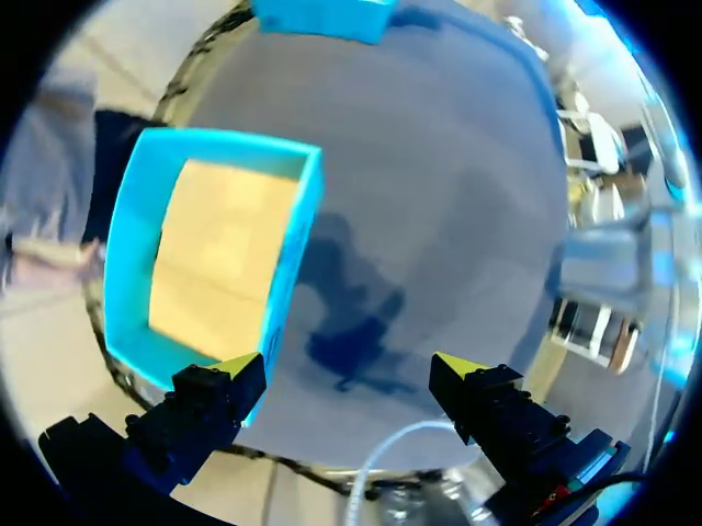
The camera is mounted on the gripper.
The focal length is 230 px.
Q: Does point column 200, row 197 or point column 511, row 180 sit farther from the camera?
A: Point column 511, row 180.
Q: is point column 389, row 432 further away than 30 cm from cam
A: Yes.
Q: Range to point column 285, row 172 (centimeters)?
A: Around 32.2 cm.
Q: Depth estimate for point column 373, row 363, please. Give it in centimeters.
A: Around 40.1 cm.
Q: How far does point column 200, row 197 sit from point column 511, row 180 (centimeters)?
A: Around 64.7 cm.
